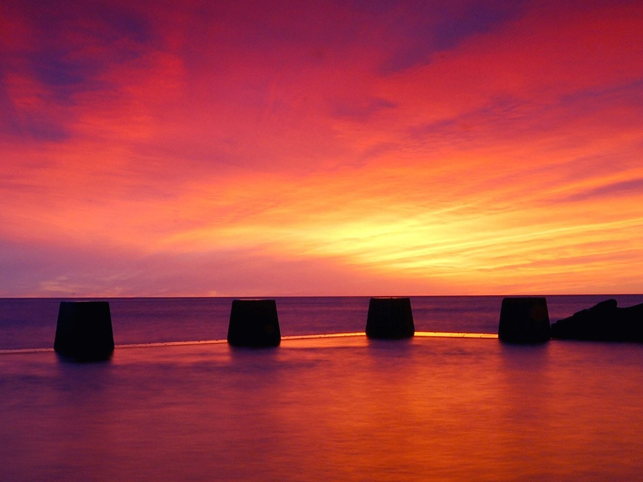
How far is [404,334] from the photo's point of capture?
20642 mm

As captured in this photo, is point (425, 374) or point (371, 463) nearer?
point (371, 463)

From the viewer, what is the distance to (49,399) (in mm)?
8694

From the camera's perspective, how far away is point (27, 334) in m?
54.9

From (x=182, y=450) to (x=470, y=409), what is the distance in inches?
141

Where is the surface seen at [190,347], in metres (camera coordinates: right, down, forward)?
(-3.19, 2.59, 17.46)

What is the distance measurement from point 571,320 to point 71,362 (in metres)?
13.5

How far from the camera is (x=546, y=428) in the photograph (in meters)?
6.83

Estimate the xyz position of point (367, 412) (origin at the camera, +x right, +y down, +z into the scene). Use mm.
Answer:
(494, 1857, 7760)

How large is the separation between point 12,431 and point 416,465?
375 centimetres

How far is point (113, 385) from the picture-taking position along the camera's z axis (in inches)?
394

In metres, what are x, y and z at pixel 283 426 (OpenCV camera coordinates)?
(-0.36, 1.78, 6.87)

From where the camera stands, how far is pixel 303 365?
13008 millimetres

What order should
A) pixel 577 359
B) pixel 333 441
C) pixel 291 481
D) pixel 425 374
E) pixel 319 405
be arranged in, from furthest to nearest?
pixel 577 359, pixel 425 374, pixel 319 405, pixel 333 441, pixel 291 481

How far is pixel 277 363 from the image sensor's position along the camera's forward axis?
1342 centimetres

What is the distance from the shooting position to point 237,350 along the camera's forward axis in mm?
16528

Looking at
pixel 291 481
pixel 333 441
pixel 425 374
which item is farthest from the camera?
pixel 425 374

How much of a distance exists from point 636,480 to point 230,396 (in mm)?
5275

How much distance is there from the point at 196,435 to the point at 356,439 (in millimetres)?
1427

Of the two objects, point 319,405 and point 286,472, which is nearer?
point 286,472

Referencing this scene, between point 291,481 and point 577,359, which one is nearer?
point 291,481

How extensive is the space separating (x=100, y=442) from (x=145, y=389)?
365 cm

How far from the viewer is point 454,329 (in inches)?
2045
